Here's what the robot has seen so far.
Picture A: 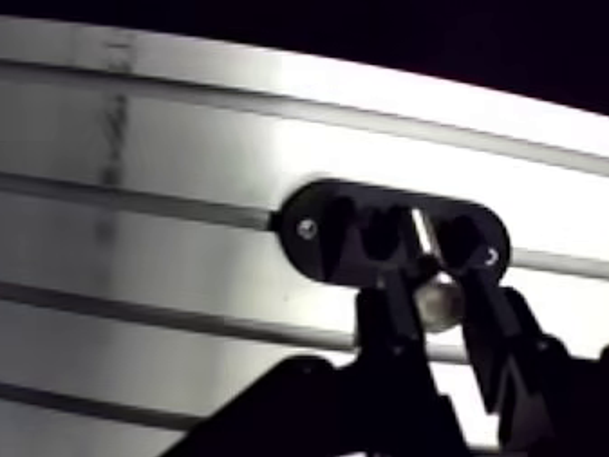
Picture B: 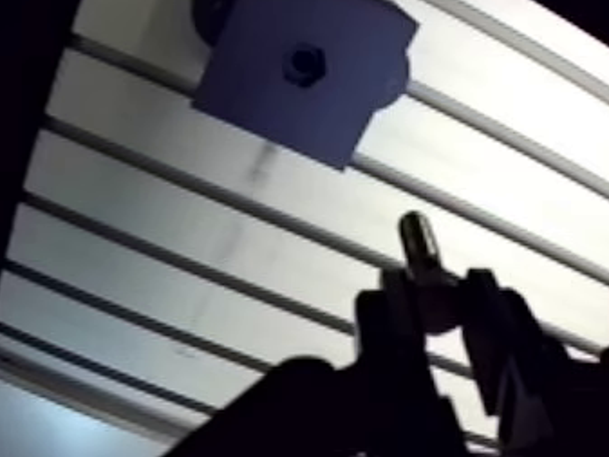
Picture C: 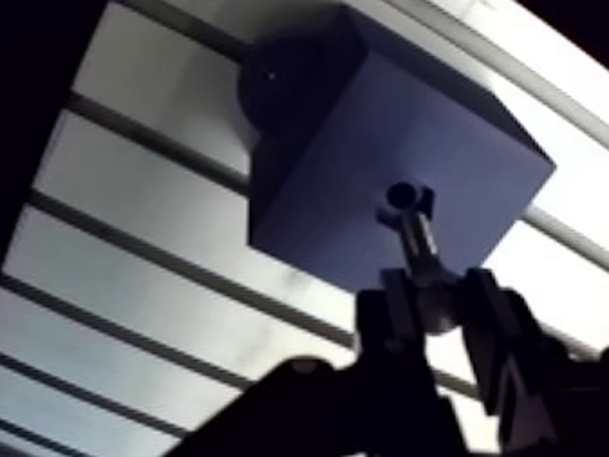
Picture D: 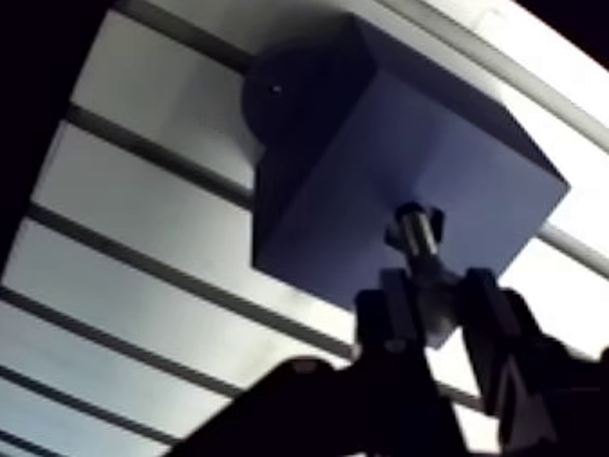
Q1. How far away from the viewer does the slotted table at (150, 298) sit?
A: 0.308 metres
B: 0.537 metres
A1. A: 0.308 metres

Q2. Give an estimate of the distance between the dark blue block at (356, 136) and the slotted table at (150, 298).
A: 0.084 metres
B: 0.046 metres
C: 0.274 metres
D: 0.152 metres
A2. D: 0.152 metres

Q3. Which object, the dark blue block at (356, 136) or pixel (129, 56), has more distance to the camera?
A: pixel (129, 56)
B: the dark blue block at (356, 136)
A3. A: pixel (129, 56)

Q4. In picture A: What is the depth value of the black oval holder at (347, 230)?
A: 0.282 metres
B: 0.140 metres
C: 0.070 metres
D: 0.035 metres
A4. A: 0.282 metres

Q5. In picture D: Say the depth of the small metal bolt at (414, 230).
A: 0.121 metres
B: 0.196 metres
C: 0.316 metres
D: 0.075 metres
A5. B: 0.196 metres

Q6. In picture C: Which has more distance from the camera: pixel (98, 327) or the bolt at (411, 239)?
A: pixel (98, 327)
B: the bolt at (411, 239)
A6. A: pixel (98, 327)

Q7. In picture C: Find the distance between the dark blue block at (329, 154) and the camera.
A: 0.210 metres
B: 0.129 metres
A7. A: 0.210 metres

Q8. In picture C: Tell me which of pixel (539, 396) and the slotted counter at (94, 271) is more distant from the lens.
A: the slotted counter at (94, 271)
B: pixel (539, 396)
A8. A: the slotted counter at (94, 271)

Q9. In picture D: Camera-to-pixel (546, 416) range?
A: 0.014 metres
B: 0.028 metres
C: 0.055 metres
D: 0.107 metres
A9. D: 0.107 metres

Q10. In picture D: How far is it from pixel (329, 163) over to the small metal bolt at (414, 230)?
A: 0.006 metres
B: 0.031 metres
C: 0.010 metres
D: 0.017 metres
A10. B: 0.031 metres

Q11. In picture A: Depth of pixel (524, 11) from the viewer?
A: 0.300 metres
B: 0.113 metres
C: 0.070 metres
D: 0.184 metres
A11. A: 0.300 metres

